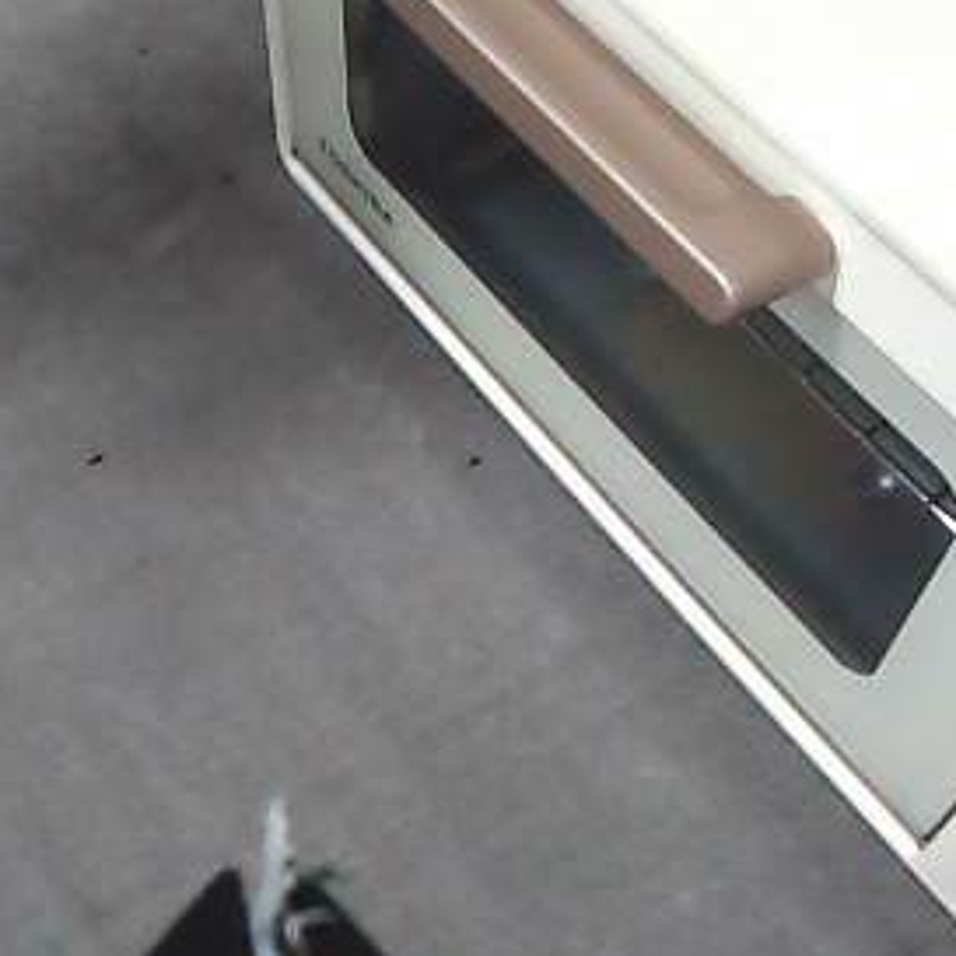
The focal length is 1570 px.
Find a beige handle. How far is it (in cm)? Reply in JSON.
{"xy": [579, 99], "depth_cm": 31.2}
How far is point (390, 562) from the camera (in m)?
0.485
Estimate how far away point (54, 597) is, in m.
0.487
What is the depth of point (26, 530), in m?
0.500
